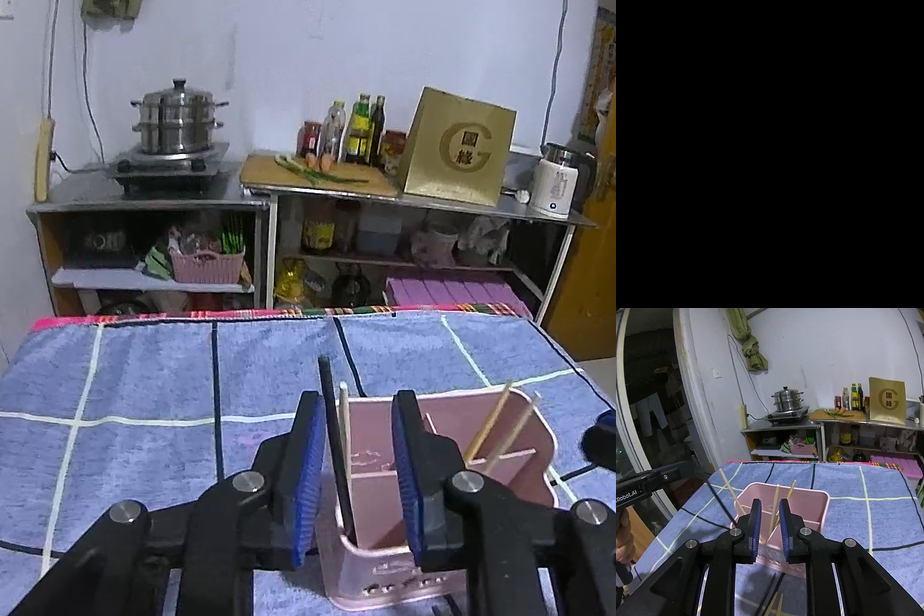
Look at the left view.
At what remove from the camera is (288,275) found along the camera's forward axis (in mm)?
1490

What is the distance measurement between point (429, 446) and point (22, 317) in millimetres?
1292

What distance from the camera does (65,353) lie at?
0.46 meters

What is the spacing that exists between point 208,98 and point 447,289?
108.0cm

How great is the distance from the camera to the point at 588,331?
1.52m

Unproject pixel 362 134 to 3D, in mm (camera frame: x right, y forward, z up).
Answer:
(182, 1380, 628)

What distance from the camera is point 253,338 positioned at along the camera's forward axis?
0.51m

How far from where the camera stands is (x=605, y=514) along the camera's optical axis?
5.9 cm

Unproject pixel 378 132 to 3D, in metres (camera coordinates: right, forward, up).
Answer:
(0.246, 1.378, 0.642)

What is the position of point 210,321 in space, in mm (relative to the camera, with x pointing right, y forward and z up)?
(-128, 526, -17)

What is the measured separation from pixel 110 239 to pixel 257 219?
514 millimetres

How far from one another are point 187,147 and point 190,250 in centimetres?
31.0

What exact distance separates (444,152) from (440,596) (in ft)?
3.53

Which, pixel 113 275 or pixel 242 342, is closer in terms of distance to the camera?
pixel 242 342

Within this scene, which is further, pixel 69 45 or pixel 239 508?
pixel 69 45

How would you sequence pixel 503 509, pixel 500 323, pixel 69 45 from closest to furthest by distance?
pixel 503 509 → pixel 500 323 → pixel 69 45

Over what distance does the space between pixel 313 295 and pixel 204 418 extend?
1.22m

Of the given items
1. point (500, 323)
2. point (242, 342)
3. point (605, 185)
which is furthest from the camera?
point (605, 185)

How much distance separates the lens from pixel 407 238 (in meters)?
1.54

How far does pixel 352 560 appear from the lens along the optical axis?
20.0cm

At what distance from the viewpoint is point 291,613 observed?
241 millimetres

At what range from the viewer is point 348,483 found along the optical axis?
216mm

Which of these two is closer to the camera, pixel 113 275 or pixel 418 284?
pixel 113 275
